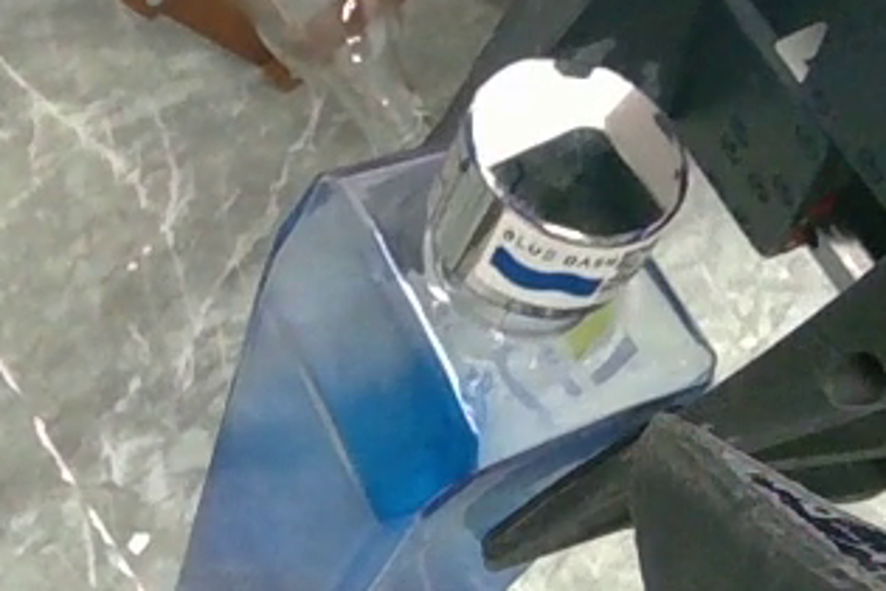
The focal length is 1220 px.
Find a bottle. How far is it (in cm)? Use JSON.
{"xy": [471, 339], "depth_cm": 19.2}
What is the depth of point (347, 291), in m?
0.208
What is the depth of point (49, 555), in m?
0.442
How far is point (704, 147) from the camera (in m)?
0.248
